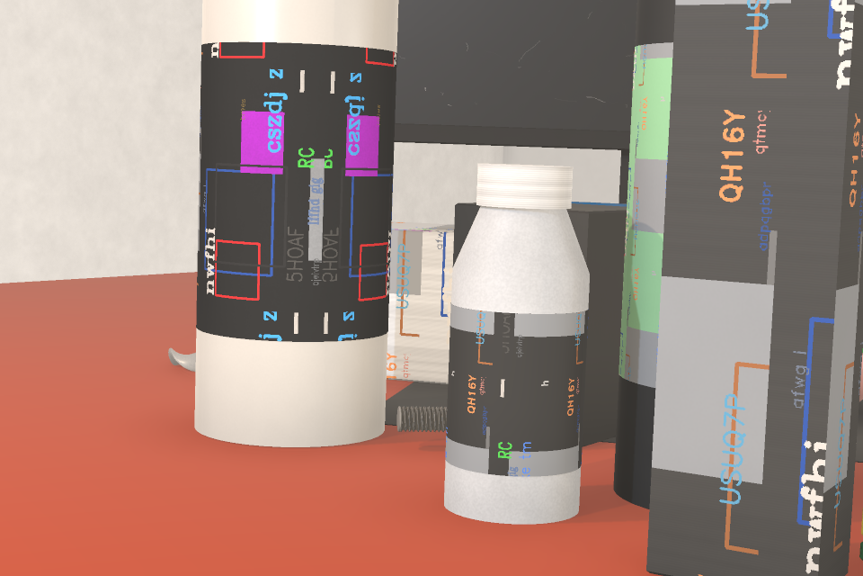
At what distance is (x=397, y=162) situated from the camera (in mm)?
4189

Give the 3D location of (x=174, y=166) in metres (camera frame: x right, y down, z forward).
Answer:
(-0.622, -0.295, 3.479)

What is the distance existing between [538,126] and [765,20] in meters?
0.538

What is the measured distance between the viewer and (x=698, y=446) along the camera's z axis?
0.386 metres

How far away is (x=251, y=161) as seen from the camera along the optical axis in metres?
0.531

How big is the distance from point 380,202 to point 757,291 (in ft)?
0.682

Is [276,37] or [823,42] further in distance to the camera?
[276,37]

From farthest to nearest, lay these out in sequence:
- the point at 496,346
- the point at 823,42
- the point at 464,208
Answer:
the point at 464,208 > the point at 496,346 > the point at 823,42

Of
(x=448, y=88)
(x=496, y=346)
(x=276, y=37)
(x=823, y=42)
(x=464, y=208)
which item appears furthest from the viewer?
(x=448, y=88)

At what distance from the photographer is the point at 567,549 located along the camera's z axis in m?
0.417

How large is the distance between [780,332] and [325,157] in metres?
0.213

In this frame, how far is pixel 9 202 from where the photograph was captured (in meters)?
3.097

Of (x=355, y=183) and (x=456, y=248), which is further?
(x=456, y=248)

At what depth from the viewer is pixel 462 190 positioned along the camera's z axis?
4467 millimetres

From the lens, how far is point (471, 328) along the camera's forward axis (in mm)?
443

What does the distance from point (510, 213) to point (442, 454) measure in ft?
0.426

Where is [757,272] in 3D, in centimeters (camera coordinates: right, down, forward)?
(8.5, -0.4, 37.4)

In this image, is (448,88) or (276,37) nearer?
(276,37)

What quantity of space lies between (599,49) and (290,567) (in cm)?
57.0

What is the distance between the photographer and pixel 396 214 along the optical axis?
4.208m

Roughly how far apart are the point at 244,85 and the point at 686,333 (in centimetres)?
21.7

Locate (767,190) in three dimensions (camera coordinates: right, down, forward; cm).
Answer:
(8.7, -2.5, 37.2)

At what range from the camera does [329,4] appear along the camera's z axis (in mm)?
525
